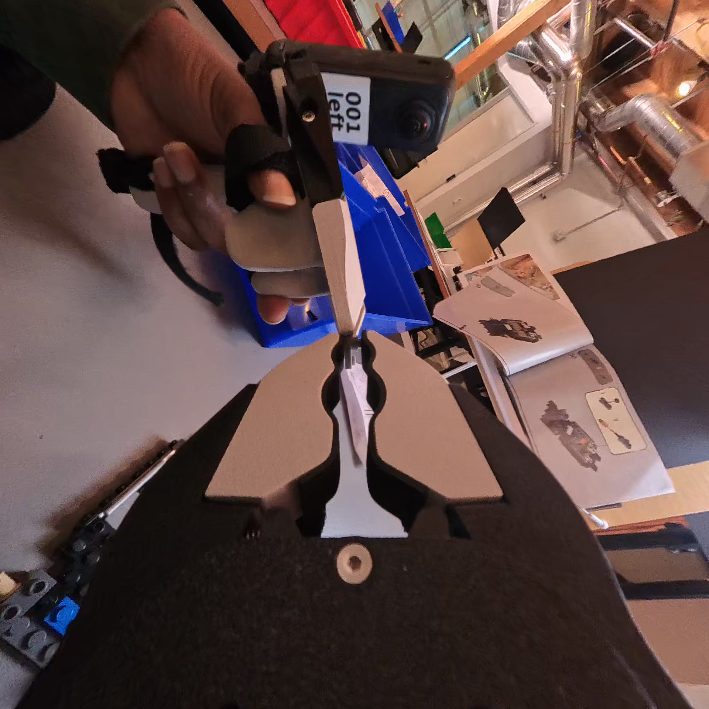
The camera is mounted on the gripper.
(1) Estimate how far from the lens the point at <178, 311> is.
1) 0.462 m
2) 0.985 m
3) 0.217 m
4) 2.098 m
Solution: 3) 0.217 m
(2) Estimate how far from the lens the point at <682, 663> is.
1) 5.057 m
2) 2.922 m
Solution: 2) 2.922 m
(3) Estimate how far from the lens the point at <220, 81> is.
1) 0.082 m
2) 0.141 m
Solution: 2) 0.141 m
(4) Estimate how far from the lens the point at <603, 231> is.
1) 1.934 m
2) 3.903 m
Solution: 2) 3.903 m
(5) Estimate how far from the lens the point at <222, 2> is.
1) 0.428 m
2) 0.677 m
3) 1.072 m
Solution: 1) 0.428 m
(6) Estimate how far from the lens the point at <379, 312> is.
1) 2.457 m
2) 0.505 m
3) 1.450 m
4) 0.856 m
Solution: 2) 0.505 m
